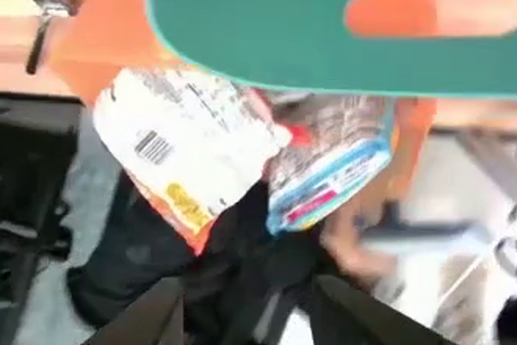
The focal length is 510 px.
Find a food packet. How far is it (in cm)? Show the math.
Position in the image: (191, 140)
Opposite edges: (122, 71), (244, 193)
Size in the image = √((244 - 122)² + (193 - 71)²) = 173 px
Real size ≈ 11.1 cm
Distance = focal length × real size / size in the image = 510 × 11.1 / 173 = 32.7 cm
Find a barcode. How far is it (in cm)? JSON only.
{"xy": [154, 149], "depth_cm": 32.9}
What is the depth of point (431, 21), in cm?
29.6
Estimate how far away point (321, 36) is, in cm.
19.2
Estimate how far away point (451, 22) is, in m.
0.298
